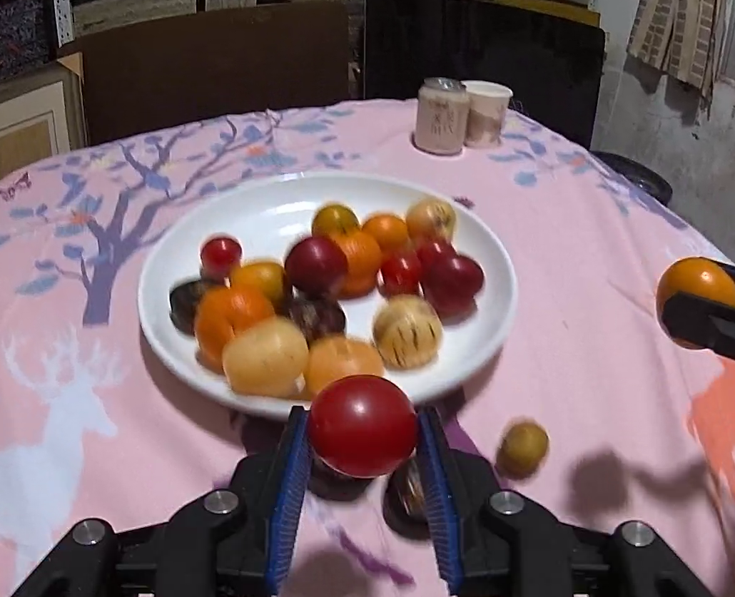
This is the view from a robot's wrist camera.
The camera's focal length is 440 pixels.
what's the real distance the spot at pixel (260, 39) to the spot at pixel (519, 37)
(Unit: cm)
86.2cm.
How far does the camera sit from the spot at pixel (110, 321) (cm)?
28.1cm.
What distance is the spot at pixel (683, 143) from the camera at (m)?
1.236m.
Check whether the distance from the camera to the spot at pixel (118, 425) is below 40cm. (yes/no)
Yes.
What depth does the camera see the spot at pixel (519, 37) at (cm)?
126.3cm.
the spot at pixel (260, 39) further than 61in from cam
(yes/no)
No.
